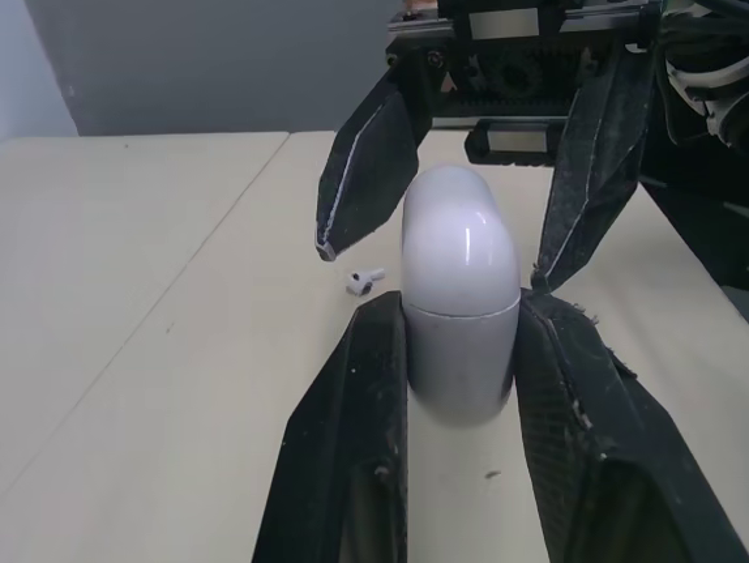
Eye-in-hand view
<question>Please tell me how long the case is. Report lengths in cm. Answer in JSON.</question>
<answer>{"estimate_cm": 4.8}</answer>
<question>Width across the case, please. Report lengths in cm. Answer in JSON.</question>
<answer>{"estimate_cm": 1.9}</answer>
<question>What's the distance from my viewpoint to the case? Report lengths in cm. Answer in JSON.</question>
<answer>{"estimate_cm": 8.0}</answer>
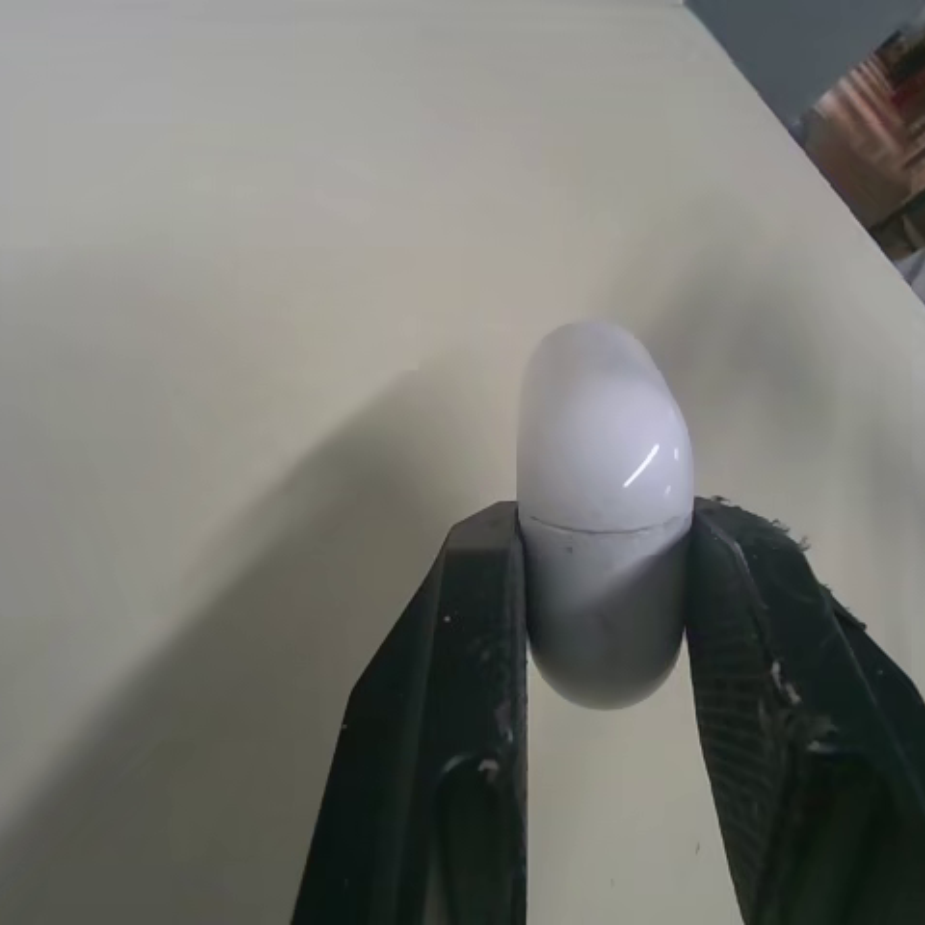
<question>Please tell me how long the earbud case is. Report lengths in cm. Answer in JSON.</question>
<answer>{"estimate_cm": 4.7}</answer>
<question>Width across the earbud case, please. Report lengths in cm. Answer in JSON.</question>
<answer>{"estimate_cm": 1.9}</answer>
<question>What's the distance from my viewpoint to the earbud case? Report lengths in cm. Answer in JSON.</question>
<answer>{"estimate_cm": 7.8}</answer>
